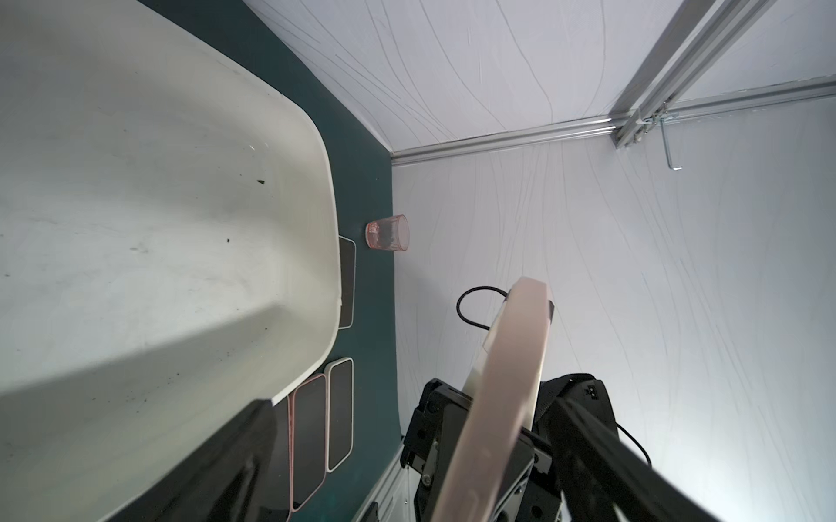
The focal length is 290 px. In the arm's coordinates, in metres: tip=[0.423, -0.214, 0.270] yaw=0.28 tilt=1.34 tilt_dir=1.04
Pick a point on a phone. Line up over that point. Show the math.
Phone: pixel (341, 368)
Where the gripper would land: (7, 383)
Gap right in the image ≈ 0.366 m
Gap up in the image ≈ -0.022 m, ignoring height (the point only appears above the landing spot because of the viewpoint)
Image right, in the arm's axes = (cos(yaw), sin(yaw)) = (cos(0.28), sin(0.28)) = (0.961, 0.276)
Image up, in the arm's axes = (-sin(yaw), cos(yaw)) = (-0.276, 0.961)
Move = gap right × image right + gap up × image up = 0.366 × (0.961, 0.276) + (-0.022) × (-0.276, 0.961) = (0.358, 0.080) m
New position = tip + move = (0.423, -0.214) + (0.358, 0.080) = (0.781, -0.134) m
Distance to move = √(0.358² + 0.080²) = 0.367 m
Lined up already (within 0.02 m)? 0.367 ≥ 0.02, so no
